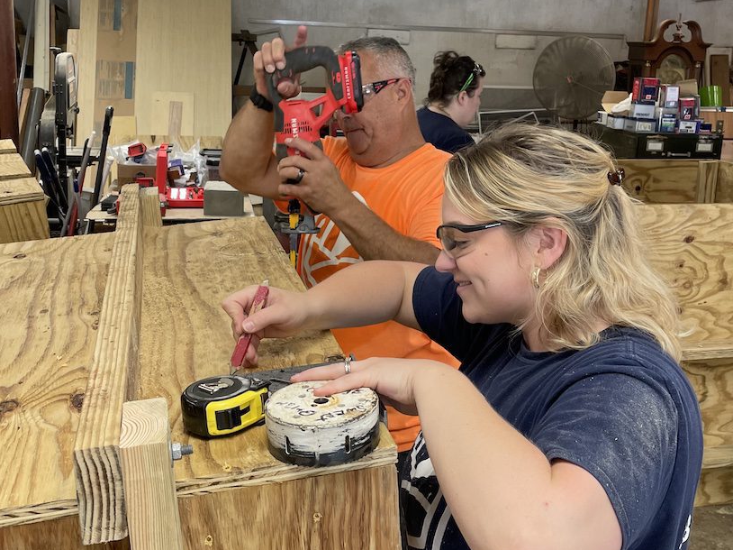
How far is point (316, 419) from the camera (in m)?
0.70
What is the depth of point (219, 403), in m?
0.75
